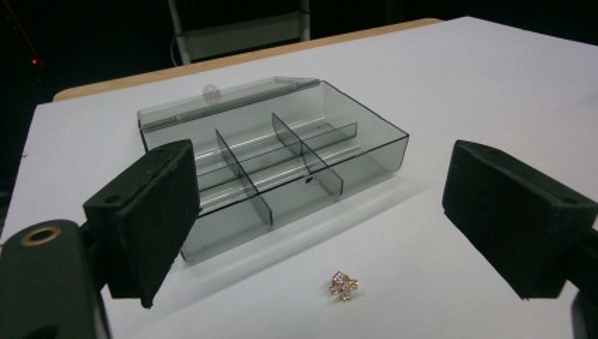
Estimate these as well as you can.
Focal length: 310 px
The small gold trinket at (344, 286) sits 18.5 centimeters from the camera.
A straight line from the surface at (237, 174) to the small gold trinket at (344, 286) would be 12.4 centimeters long.
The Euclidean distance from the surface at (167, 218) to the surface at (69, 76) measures 195.2 centimeters.
